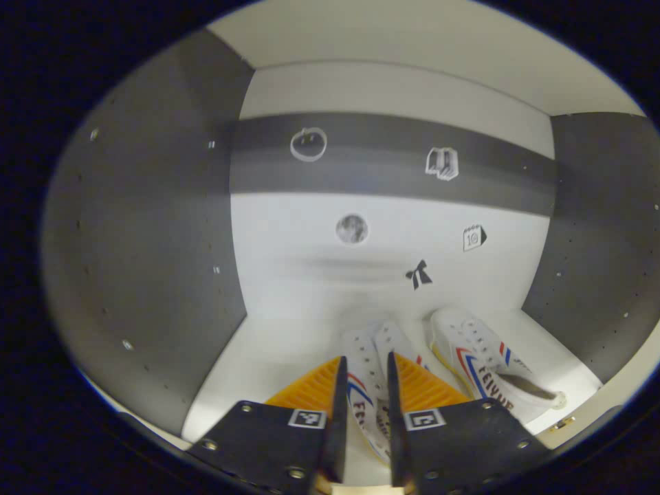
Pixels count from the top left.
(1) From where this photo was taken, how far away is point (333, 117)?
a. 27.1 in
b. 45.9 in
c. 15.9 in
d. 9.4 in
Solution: d
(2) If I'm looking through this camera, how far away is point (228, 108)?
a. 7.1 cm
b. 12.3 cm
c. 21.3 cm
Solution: c
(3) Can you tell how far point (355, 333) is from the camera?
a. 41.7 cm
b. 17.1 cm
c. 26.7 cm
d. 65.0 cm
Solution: c
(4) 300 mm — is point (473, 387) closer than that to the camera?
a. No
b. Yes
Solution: b
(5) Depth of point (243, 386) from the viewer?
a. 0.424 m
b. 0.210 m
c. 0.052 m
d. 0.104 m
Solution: b
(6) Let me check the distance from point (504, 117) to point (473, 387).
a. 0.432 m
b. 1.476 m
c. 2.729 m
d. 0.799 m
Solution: a
